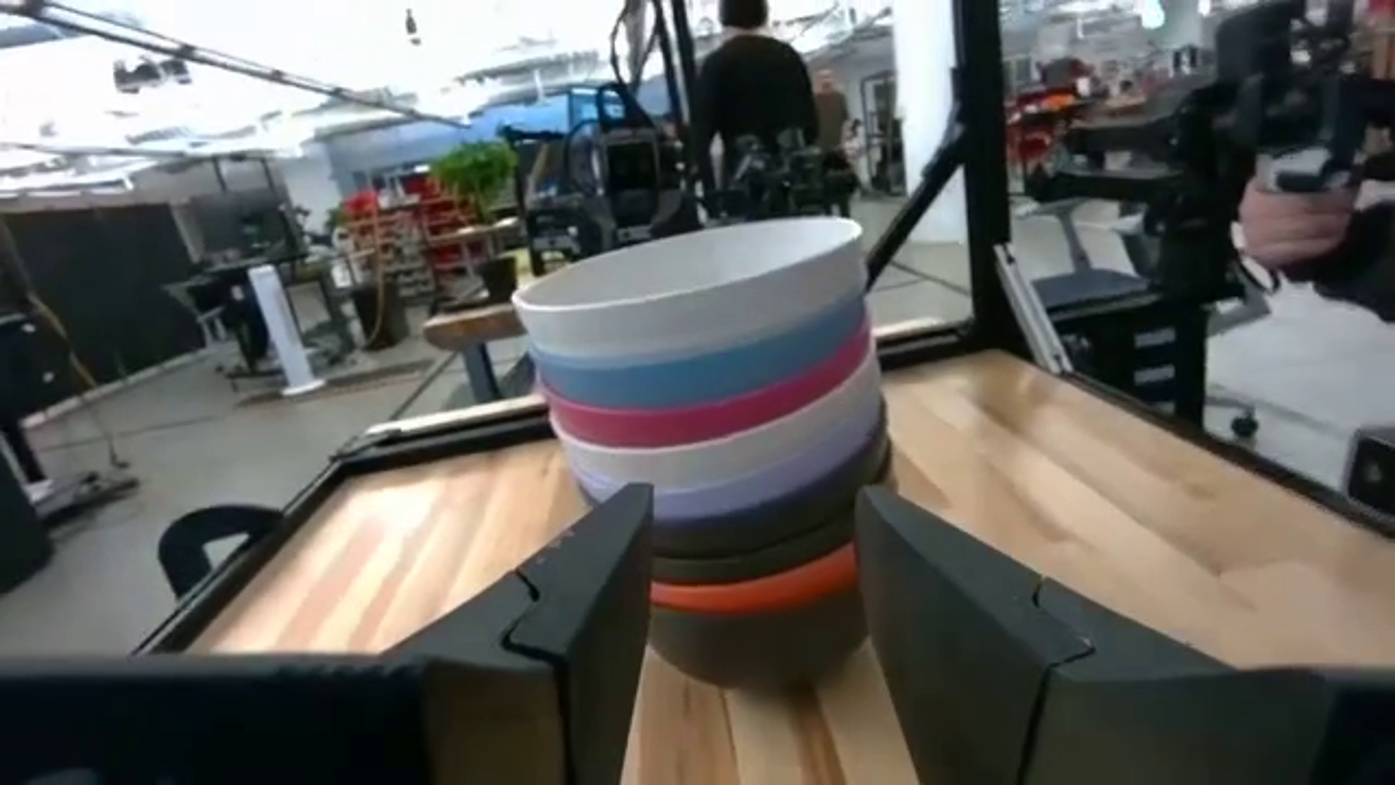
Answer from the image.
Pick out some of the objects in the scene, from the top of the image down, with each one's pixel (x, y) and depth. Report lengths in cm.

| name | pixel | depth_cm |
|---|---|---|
| green potted plant | [476, 173] | 198.4 |
| pink bowl | [711, 421] | 25.8 |
| white bowl | [713, 463] | 26.5 |
| black office chair | [182, 550] | 59.7 |
| dark gray bowl | [798, 644] | 30.0 |

